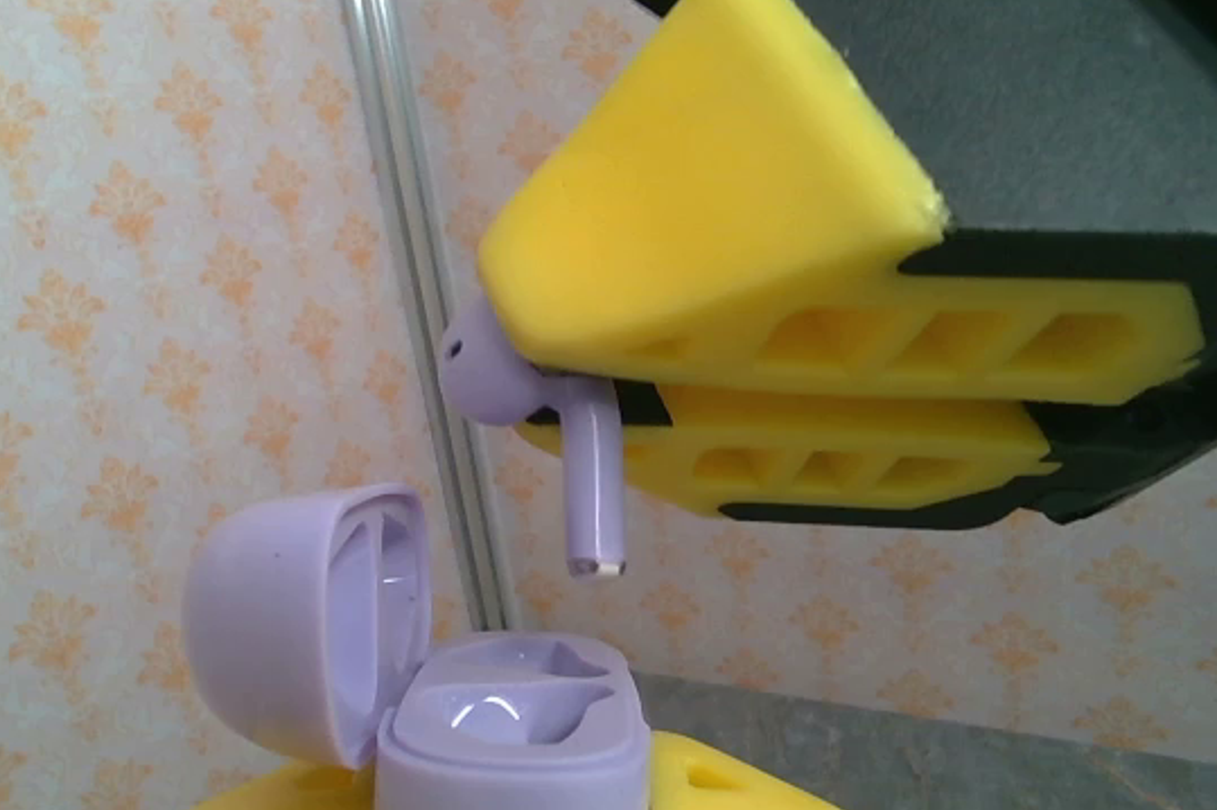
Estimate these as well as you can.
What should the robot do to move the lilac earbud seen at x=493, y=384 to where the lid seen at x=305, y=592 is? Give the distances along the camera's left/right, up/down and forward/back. left: 13 millimeters / down: 17 millimeters / back: 28 millimeters
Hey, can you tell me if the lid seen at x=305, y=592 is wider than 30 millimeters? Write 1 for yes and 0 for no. 0
